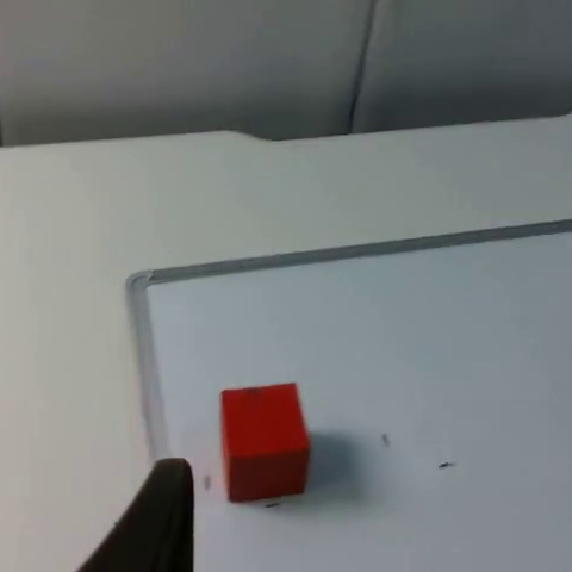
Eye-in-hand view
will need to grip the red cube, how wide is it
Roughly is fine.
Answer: About 5 centimetres, judging by the image.
